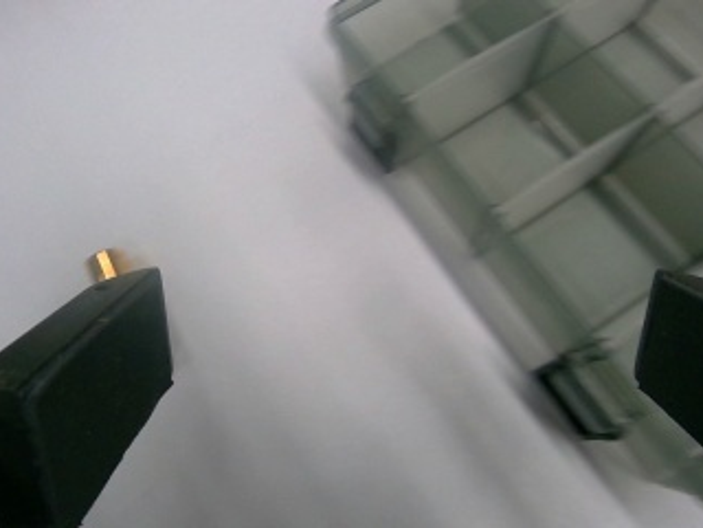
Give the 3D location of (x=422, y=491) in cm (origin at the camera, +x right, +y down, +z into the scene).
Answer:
(2.4, 7.7, 16.1)

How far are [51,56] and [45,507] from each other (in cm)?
24.1

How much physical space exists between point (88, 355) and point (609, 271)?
173mm

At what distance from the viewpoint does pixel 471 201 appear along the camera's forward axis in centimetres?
15.3

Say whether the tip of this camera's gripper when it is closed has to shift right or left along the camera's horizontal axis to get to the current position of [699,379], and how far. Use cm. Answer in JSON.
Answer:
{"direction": "right", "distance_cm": 4.7}

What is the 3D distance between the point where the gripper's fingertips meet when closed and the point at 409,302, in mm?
70

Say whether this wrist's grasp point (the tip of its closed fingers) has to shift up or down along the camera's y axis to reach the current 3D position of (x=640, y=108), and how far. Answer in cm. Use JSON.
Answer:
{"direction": "up", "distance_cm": 5.7}

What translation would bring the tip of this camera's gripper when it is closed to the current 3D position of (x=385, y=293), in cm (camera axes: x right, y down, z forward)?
(0.3, 0.5, 7.0)

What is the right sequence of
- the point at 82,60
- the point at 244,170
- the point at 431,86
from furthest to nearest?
1. the point at 82,60
2. the point at 244,170
3. the point at 431,86

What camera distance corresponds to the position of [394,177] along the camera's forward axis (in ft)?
0.645

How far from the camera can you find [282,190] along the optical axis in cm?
19.9

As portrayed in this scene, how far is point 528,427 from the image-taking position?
164mm

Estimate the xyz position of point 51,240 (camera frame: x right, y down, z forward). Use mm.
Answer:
(-126, -10, 201)

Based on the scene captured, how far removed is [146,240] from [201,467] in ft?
0.301

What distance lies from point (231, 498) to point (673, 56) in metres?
0.249

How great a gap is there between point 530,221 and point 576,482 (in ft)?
0.307

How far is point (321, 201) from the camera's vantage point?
0.644 ft

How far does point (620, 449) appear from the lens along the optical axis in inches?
6.28

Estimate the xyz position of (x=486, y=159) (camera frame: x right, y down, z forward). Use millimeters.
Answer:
(55, -43, 194)

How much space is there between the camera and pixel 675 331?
8.1 cm

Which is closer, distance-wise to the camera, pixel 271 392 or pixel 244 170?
pixel 271 392

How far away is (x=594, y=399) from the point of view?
0.449ft

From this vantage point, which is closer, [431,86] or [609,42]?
[431,86]

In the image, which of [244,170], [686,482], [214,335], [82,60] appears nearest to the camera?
[686,482]

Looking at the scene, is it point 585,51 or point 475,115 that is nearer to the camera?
point 585,51

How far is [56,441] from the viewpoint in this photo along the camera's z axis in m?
0.058

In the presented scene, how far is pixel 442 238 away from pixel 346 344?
0.055 meters
